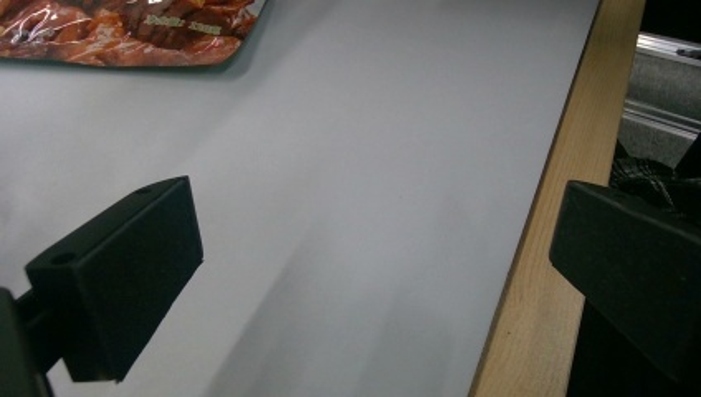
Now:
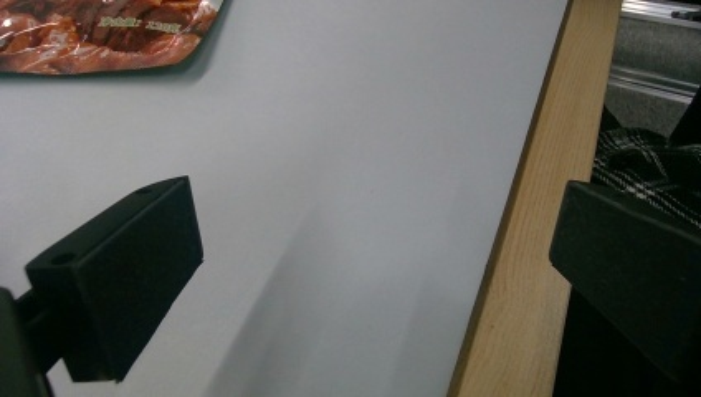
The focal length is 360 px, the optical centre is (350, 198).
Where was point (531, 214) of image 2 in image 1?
[548, 230]
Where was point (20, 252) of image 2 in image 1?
[64, 230]
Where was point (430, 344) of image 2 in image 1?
[453, 344]
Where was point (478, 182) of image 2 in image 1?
[501, 196]
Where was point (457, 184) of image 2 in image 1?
[480, 196]
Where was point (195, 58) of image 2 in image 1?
[234, 59]
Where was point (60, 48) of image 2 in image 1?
[106, 42]
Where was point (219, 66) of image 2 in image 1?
[256, 69]
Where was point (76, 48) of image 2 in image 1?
[122, 43]
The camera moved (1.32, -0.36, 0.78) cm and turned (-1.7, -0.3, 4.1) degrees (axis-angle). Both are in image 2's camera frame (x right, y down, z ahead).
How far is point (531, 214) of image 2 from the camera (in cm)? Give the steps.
Same point in image 1: (548, 230)
Lens distortion: small
With the camera's turn undone = (548, 230) rotated by (1.7, 0.3, -4.1) degrees = (552, 205)
Disparity in x = 552 - 531 = 21 px
Pixels from centre = 552 - 350 = 202 px
Depth = (focal length · move right - pixels from centre · move ahead) / disparity = (360 · 1.32 - 202 · 0.78) / 21 = (475.2 - 157.56) / 21 = 317.64 / 21 = 15.1 cm
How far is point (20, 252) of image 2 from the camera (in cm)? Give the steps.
Same point in image 1: (64, 230)
Lens distortion: small
With the camera's turn undone = (64, 230) rotated by (1.7, 0.3, -4.1) degrees = (71, 239)
Disparity in x = 71 - 20 = 51 px
Pixels from centre = 71 - 350 = -279 px
Depth = (focal length · move right - pixels from centre · move ahead) / disparity = (360 · 1.32 - (-279) · 0.78) / 51 = (475.2 - (-217.62)) / 51 = 692.82 / 51 = 13.6 cm
